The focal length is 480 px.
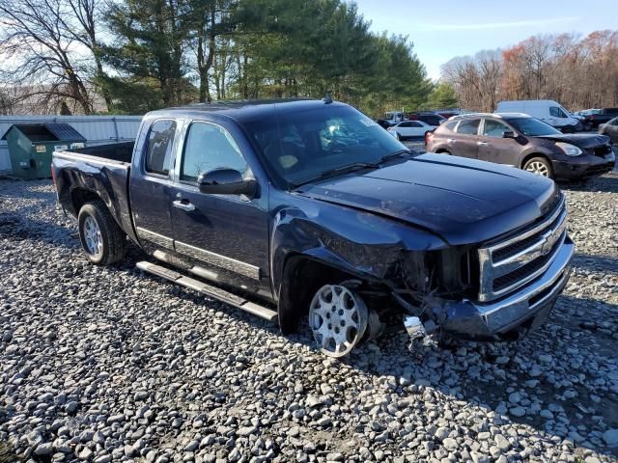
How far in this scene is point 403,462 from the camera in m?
2.53

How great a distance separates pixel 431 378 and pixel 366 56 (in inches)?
1374

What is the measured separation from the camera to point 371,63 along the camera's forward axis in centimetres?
3594

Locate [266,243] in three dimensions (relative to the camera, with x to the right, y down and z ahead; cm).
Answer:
(-32, 9, 361)

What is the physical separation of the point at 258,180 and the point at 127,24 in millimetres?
22913

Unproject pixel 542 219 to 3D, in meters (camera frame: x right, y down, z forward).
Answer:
(1.57, -0.08, 3.21)

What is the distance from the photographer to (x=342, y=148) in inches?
159

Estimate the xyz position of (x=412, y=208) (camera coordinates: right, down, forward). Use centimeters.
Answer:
(64, -14, 293)

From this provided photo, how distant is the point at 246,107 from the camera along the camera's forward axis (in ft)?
14.1

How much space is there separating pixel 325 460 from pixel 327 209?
1.50m

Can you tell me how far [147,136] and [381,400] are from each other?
11.3ft

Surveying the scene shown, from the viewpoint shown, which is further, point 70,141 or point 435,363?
point 70,141

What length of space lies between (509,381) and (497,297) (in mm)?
713

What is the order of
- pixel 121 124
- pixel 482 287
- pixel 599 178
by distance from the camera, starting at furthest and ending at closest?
pixel 121 124 → pixel 599 178 → pixel 482 287

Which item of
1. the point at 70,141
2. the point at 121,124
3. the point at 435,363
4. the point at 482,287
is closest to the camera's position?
the point at 482,287

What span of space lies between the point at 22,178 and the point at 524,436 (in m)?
16.9

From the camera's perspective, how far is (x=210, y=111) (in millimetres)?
4293

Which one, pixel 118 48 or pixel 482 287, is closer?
pixel 482 287

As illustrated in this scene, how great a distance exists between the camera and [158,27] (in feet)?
76.8

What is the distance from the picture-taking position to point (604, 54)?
232ft

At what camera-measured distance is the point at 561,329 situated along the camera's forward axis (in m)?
3.81

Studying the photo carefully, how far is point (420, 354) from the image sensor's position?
3471 millimetres

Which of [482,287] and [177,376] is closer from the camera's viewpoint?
[482,287]
